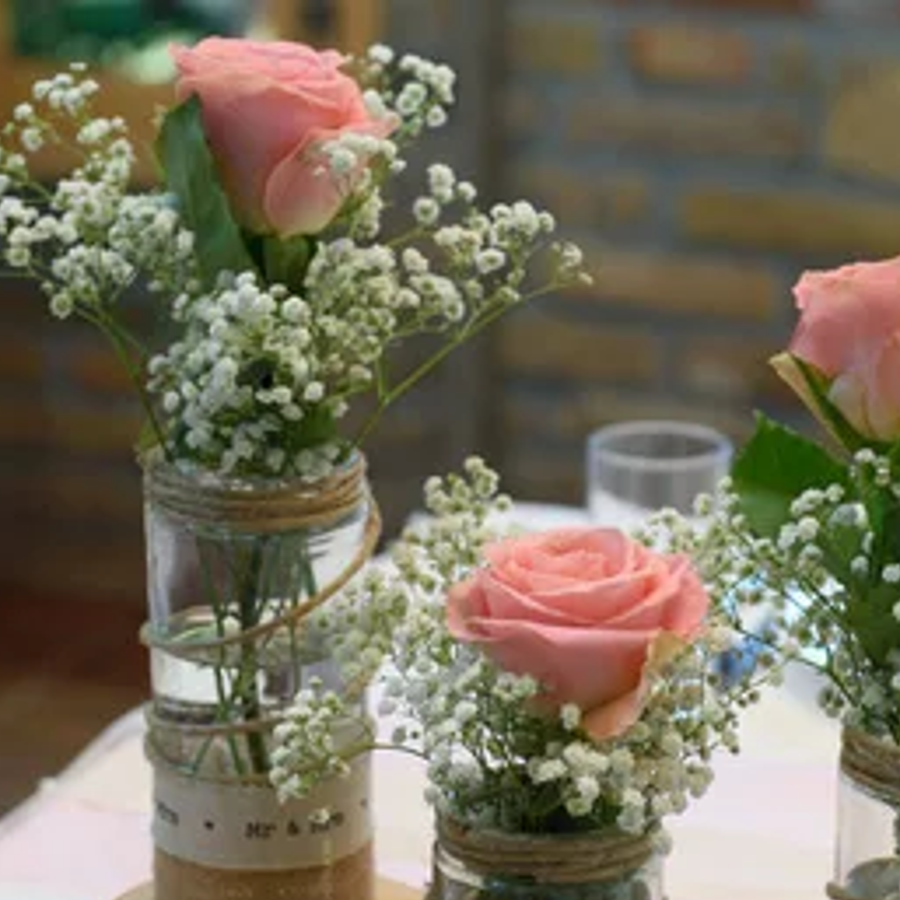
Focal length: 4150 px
Input: Can you tell whether the pink rose near x=583, y=618 is broader than 0.05m?
Output: yep
Input: Find the distance between the pink rose near x=583, y=618 and the baby's breath flower near x=506, y=709.
Output: ~0.040m
Input: How far from the camera would you say the white flower sprig near x=260, y=323 is?
Output: ~1.216m
Input: For this image, determine the depth of the pink rose near x=583, y=618.
Output: ~1.152m
Input: need width of the baby's breath flower near x=506, y=709
Output: ~0.118m
Input: Let me know the depth of the baby's breath flower near x=506, y=709.
Output: ~1.174m
